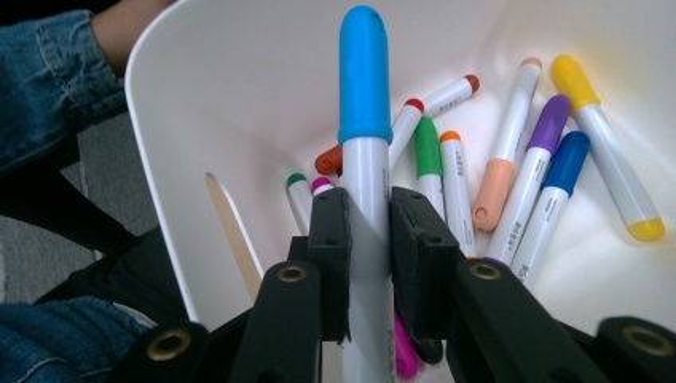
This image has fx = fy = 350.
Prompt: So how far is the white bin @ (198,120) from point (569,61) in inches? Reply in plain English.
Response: I get 9.5 inches.

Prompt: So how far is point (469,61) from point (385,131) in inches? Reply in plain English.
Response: I get 7.2 inches.

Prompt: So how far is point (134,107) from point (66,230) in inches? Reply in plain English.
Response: I get 16.0 inches.

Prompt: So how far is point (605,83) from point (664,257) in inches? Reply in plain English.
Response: I get 4.4 inches.

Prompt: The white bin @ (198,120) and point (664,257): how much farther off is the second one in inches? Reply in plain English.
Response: It's 1.6 inches farther away.

